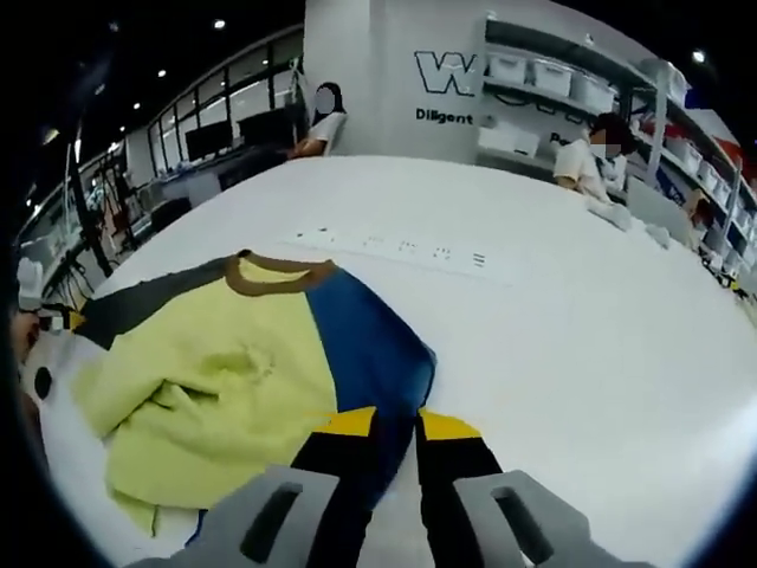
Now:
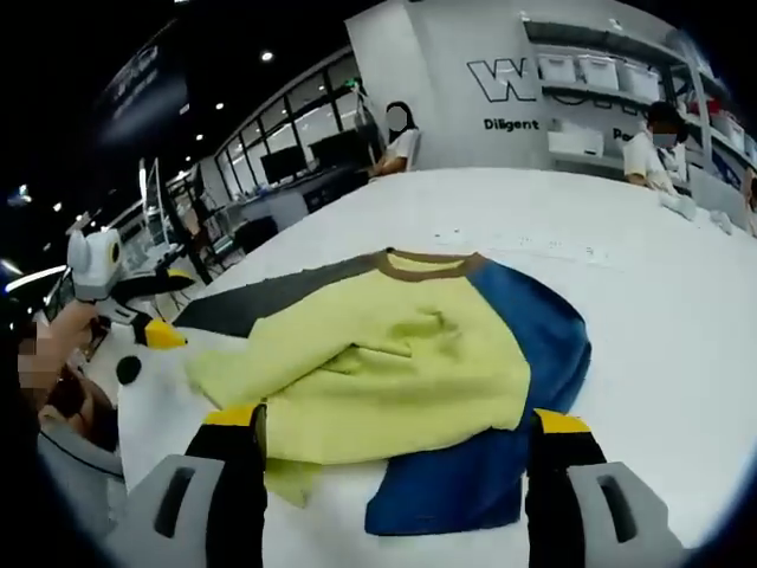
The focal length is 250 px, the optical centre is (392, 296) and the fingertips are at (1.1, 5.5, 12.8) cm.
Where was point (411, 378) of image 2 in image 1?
[208, 426]
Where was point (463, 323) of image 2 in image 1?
[280, 355]
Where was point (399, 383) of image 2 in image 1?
[197, 433]
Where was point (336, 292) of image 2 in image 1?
[183, 305]
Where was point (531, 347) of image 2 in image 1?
[349, 391]
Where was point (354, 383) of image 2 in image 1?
[165, 427]
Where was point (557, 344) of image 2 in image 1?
[384, 396]
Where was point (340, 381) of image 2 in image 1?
[158, 419]
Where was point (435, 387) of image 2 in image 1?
[229, 441]
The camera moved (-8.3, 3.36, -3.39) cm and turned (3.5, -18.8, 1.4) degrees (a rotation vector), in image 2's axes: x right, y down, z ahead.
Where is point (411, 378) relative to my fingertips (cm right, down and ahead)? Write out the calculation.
In image 1: (208, 426)
Lens distortion: too large to triangulate
Depth by eye ≈ 15.9 cm
Right of the camera ≈ 1.2 cm
Down from the camera ≈ 5.4 cm
Offset = (right, down, depth) − fingertips = (1.2, 5.4, 15.9) − (1.1, 5.5, 12.8) = (0.1, -0.1, 3.1) cm
Is that point where the fingertips would close? no
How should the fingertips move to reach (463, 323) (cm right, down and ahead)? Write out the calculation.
In image 1: (280, 355)
Lens distortion: too large to triangulate
Depth by eye ≈ 19.4 cm
Right of the camera = (x − centre x) × depth / focal length = (463 − 392) × 19.4 / 250 = 5.5 cm
Down from the camera = (y − centre y) × depth / focal length = (323 − 296) × 19.4 / 250 = 2.1 cm
Offset = (right, down, depth) − fingertips = (5.5, 2.1, 19.4) − (1.1, 5.5, 12.8) = (4.4, -3.4, 6.6) cm
Is that point where the fingertips would close? no
